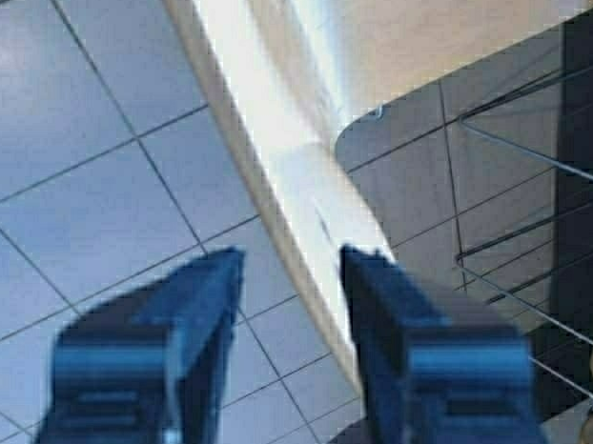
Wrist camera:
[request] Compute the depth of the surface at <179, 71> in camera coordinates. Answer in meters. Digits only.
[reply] 1.047
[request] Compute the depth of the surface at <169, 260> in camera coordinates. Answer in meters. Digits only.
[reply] 1.289
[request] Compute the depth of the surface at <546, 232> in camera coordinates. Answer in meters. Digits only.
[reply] 1.678
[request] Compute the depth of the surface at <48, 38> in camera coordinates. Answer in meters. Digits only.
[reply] 0.943
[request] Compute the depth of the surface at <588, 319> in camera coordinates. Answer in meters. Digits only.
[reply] 2.048
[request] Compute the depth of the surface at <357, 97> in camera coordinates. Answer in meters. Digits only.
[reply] 0.717
